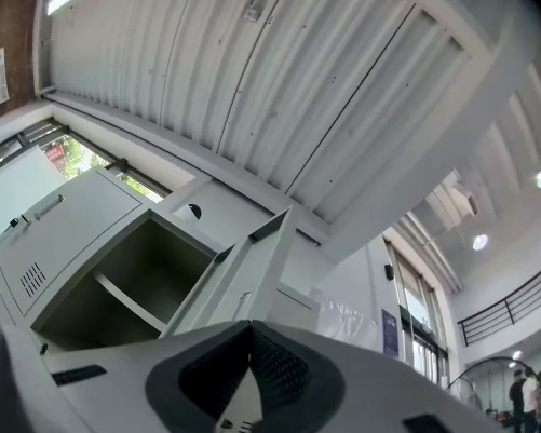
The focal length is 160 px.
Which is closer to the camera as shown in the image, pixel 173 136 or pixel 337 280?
pixel 337 280

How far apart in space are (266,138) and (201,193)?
664mm

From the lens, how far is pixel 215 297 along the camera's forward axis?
7.91 inches

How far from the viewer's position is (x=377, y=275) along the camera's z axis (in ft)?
5.150

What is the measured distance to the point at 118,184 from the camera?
389 millimetres

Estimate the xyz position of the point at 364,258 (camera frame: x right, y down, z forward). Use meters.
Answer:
(1.045, 0.433, 1.660)

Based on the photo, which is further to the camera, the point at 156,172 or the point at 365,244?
the point at 156,172

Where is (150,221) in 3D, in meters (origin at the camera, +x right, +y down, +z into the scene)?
(-0.349, 0.006, 0.406)

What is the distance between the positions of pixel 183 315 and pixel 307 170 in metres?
1.283

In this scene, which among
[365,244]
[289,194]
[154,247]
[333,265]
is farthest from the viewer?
[289,194]

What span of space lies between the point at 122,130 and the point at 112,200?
1679 mm

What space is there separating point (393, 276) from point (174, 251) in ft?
7.265

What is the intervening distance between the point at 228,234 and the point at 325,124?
1.016 meters

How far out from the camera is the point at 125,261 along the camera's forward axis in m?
0.361

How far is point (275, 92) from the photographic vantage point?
3.452 ft

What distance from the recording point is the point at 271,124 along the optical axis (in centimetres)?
119.5

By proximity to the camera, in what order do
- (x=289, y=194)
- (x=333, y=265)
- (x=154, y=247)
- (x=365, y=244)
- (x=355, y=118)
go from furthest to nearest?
(x=289, y=194) > (x=333, y=265) > (x=365, y=244) > (x=355, y=118) > (x=154, y=247)

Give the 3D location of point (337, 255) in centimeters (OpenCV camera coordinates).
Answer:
(57.4, 31.7, 132.8)

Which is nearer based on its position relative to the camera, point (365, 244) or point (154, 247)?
point (154, 247)

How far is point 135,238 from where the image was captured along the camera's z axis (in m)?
0.372

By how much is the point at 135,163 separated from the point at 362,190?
212.1 cm

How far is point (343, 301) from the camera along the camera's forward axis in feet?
3.551

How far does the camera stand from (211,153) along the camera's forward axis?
4.555ft
